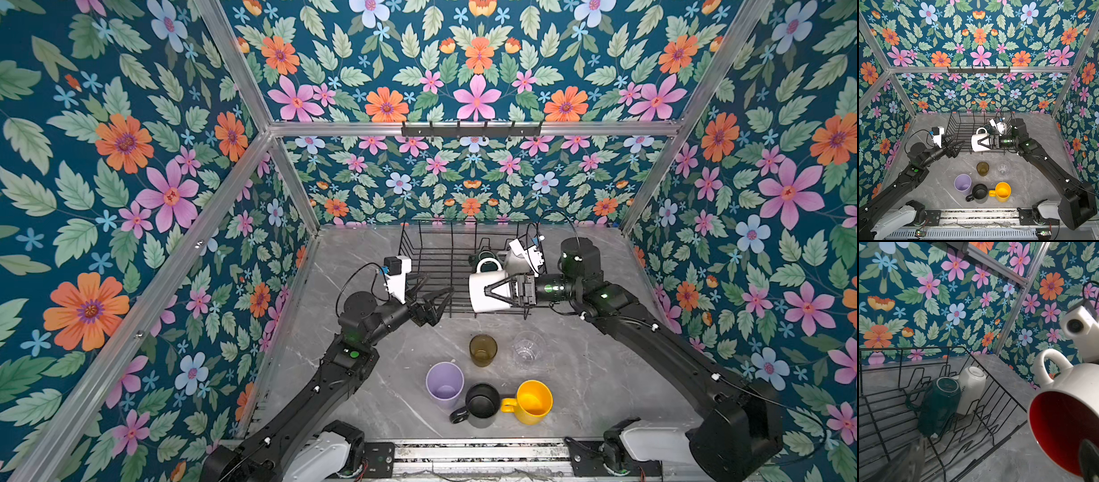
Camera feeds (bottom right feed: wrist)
Relative to the end effector, the dark-green mug located at column 940, row 405 falls on the left.
With the gripper as reference, the tall cream mug located at column 971, row 390 sits to the left.
The axial distance from the jaws to the dark-green mug located at column 940, row 405 is 188 mm.
